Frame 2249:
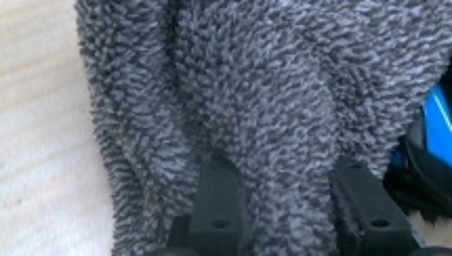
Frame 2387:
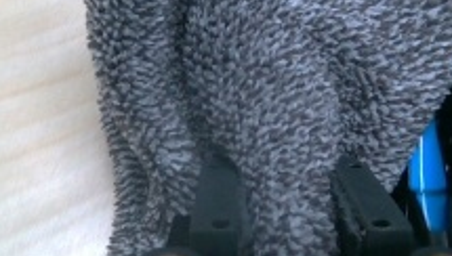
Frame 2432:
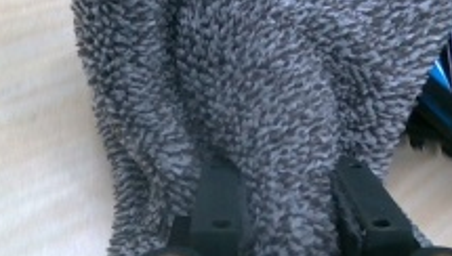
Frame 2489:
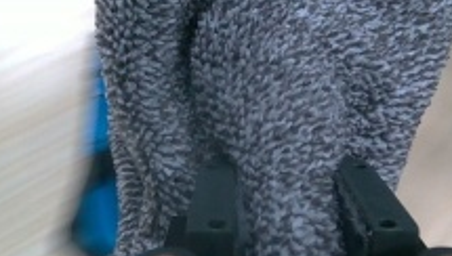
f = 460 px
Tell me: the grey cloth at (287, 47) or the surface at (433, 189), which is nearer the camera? Looks like the grey cloth at (287, 47).
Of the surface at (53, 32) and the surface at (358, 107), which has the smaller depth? The nearer one is the surface at (358, 107).
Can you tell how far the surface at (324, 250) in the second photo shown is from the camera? That's 7.5 centimetres.
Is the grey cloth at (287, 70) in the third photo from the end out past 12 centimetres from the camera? no
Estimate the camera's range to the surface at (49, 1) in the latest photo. 27.3 centimetres, roughly.
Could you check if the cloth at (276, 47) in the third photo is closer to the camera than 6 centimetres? no
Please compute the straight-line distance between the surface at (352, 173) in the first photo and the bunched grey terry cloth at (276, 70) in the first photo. Estimated: 2.4 centimetres.
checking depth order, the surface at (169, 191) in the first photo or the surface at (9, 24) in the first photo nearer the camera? It's the surface at (169, 191) in the first photo.
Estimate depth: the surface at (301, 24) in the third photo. It's roughly 9.1 centimetres from the lens.
